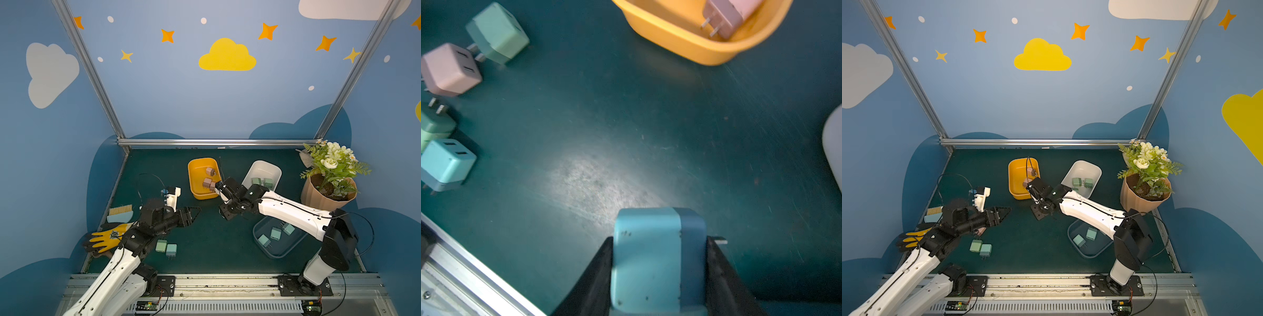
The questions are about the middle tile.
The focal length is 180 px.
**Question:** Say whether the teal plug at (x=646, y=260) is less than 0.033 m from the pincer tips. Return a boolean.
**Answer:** True

